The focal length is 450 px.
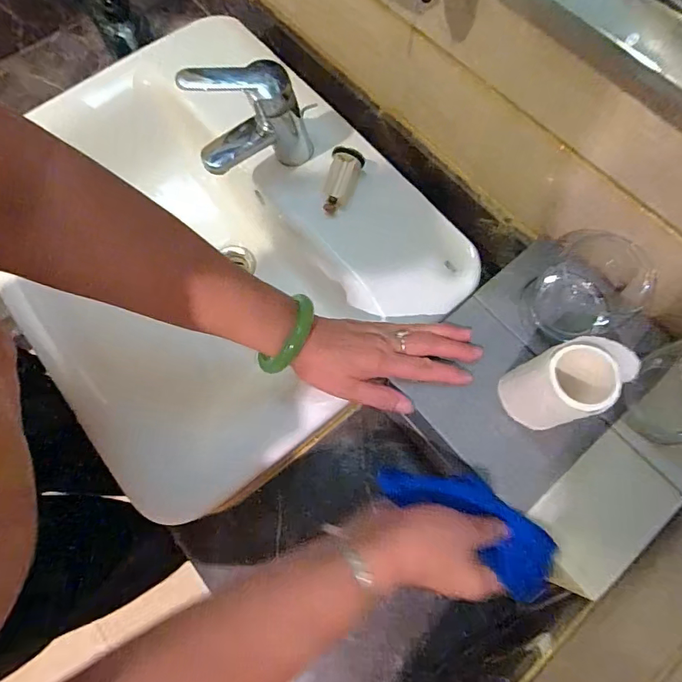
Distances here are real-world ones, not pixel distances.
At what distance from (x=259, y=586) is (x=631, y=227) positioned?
0.408 metres

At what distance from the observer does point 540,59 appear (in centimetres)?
36.2

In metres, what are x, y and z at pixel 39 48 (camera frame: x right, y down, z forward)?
(-0.483, -0.468, 0.715)

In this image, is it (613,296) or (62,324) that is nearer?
(613,296)

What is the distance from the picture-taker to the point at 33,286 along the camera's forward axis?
49.7cm

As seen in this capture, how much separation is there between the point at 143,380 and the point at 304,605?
0.335 metres

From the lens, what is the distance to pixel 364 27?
0.515 metres

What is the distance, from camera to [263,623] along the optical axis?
0.272 metres

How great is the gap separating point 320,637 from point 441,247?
1.232 feet

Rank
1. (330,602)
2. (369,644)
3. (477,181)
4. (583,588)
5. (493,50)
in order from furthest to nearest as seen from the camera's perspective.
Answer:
(477,181), (369,644), (493,50), (583,588), (330,602)

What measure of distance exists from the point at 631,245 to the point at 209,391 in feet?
1.464

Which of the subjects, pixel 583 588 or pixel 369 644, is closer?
pixel 583 588

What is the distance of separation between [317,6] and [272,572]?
2.030 feet

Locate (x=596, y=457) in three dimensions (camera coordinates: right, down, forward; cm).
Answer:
(22.0, 10.1, 38.5)

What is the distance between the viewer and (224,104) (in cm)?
58.4

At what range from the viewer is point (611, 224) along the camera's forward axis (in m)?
0.398

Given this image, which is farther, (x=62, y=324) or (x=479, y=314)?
(x=62, y=324)

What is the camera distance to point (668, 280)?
38.7 cm

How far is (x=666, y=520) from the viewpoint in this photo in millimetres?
362

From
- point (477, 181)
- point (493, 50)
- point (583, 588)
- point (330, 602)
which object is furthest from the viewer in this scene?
point (477, 181)

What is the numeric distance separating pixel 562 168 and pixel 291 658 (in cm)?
44.1

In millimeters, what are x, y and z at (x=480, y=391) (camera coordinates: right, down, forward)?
(129, 47, 411)

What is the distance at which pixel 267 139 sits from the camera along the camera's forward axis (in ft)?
1.551
